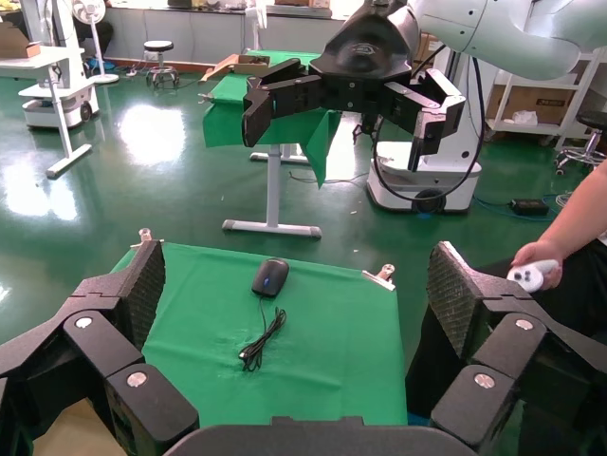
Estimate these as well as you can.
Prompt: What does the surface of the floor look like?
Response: The floor is smooth, glossy green with bright patches of reflected light.

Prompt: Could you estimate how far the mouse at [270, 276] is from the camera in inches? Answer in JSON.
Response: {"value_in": 34.2}

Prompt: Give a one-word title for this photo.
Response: Robotics

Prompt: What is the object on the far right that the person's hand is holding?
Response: A white handheld controller

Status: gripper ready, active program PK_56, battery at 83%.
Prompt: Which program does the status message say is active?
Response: PK_56

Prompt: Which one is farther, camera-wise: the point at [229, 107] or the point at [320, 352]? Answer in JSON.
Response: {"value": "point at [229, 107]"}

